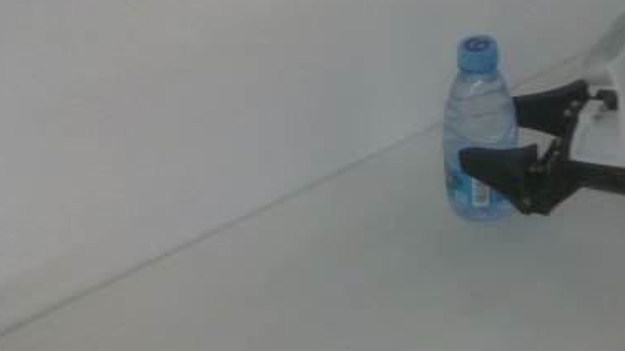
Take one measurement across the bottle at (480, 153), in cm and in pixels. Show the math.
Actual size ≈ 16.2 cm
Opposite edges: (480, 35), (480, 220)
Apparent size = 220 − 35 = 185 px
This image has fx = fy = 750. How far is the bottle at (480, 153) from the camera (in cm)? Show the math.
Distance from the camera = focal length × actual size / apparent size = 750 × 16.2 / 185 = 65.7 cm
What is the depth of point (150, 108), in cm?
60.5
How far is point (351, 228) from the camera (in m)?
0.697
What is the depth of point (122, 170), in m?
0.623
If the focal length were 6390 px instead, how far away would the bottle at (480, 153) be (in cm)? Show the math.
Distance from the camera = focal length × actual size / apparent size = 6390 × 16.2 / 185 = 559.6 cm
